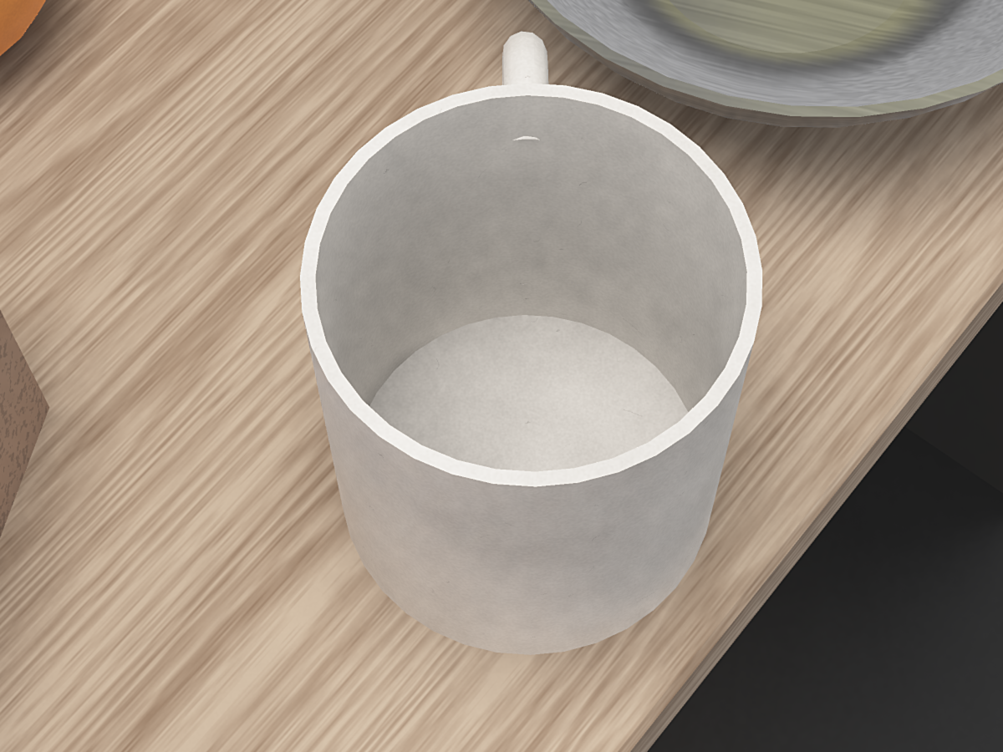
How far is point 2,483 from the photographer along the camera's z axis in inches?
17.51

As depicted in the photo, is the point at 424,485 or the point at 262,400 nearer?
the point at 424,485

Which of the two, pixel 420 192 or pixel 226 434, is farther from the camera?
pixel 226 434

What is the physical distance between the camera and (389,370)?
0.463 m

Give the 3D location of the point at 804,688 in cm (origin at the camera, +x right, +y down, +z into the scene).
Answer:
(22.1, 22.8, 137.6)

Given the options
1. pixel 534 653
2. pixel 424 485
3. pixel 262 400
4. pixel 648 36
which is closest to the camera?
pixel 424 485

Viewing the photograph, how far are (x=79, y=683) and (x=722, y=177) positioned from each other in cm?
18.9

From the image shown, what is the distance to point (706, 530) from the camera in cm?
45.1

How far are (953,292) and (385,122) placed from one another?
155 mm

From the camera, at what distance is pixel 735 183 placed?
495 mm

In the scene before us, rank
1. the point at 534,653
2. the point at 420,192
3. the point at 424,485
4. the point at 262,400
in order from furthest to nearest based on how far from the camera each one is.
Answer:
the point at 262,400 > the point at 534,653 > the point at 420,192 > the point at 424,485

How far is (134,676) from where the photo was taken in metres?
0.435

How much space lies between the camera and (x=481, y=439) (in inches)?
18.02

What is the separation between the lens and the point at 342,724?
0.430 metres

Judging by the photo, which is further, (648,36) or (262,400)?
(648,36)

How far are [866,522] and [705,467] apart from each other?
108.0 centimetres

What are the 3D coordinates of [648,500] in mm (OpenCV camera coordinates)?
(29, 24, 371)

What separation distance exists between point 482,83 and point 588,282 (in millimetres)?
84

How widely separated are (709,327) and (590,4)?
125mm

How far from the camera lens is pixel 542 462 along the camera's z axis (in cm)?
45.5

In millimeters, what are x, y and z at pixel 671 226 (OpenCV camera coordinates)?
(37, -32, 408)

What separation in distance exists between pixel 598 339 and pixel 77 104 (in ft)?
0.515

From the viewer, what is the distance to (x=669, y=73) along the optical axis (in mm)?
492
